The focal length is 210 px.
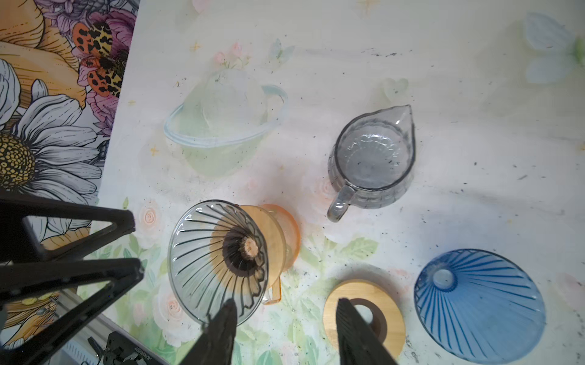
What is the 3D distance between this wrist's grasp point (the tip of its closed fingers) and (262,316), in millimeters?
284

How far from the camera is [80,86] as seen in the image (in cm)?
47.0

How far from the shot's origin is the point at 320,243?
31.3 cm

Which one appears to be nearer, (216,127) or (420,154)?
(420,154)

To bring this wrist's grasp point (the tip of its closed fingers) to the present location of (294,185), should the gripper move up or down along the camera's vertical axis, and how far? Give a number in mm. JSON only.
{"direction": "up", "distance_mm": 62}

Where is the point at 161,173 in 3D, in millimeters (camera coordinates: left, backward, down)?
(264, -430, -39)

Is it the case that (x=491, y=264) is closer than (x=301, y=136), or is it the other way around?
(x=491, y=264)

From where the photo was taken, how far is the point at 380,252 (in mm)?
286

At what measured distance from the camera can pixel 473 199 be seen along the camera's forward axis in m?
0.255

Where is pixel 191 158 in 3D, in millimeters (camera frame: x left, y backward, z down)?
(190, -405, -64)

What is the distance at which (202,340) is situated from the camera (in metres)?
0.069

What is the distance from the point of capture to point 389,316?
254mm

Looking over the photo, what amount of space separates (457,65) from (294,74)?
226 mm

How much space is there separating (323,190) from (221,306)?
19.9 centimetres

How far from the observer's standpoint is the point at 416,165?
278 millimetres

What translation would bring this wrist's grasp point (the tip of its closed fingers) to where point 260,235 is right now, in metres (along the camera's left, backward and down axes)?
(0.022, -0.083, -0.016)

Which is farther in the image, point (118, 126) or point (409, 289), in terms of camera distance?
point (118, 126)

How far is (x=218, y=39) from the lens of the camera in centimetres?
40.1

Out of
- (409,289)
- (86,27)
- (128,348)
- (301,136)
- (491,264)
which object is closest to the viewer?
(491,264)

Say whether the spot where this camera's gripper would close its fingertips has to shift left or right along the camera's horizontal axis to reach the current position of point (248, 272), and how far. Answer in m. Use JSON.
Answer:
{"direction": "left", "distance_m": 0.043}

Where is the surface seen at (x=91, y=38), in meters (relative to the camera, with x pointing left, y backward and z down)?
(0.448, -0.471, -0.334)

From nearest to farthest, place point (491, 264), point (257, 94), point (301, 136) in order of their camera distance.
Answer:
point (491, 264) < point (301, 136) < point (257, 94)

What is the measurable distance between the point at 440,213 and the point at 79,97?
747mm

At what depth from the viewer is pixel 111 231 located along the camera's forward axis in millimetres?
171

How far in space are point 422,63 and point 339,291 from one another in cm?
31.5

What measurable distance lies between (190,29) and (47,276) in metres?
0.495

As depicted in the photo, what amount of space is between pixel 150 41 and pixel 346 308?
0.625m
